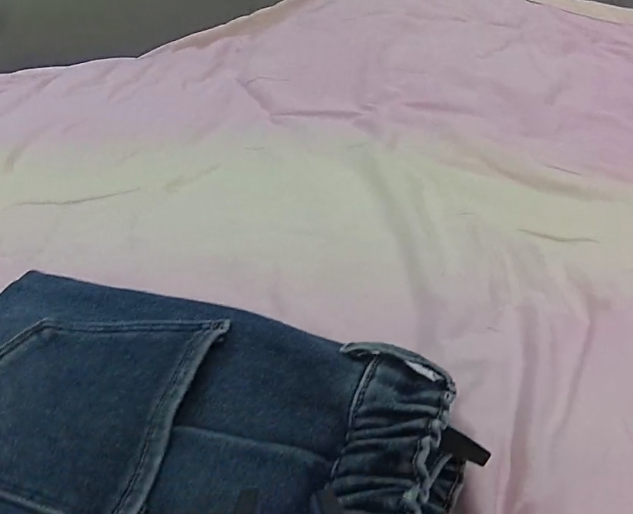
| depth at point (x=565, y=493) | 25.6 centimetres |
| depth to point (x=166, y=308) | 31.3 centimetres |
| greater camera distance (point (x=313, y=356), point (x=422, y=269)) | point (x=422, y=269) |
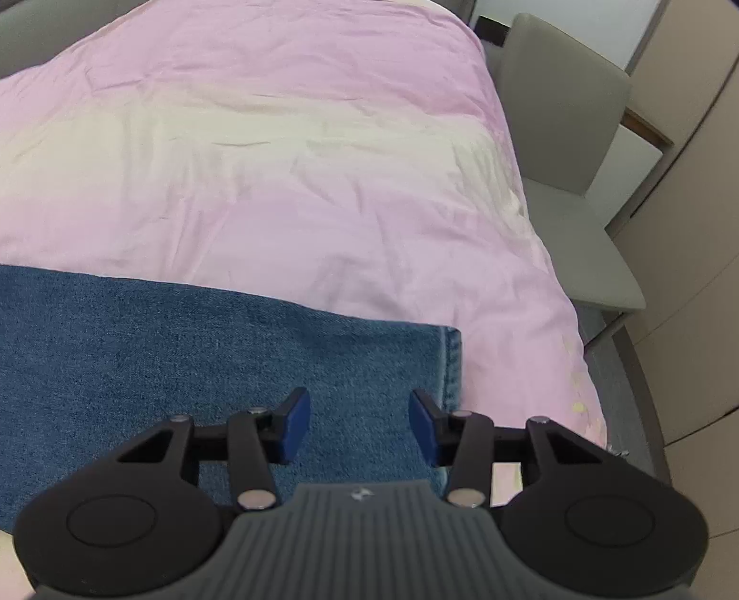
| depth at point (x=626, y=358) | 117.8 centimetres |
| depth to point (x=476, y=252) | 32.7 centimetres |
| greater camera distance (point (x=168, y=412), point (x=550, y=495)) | point (x=168, y=412) |
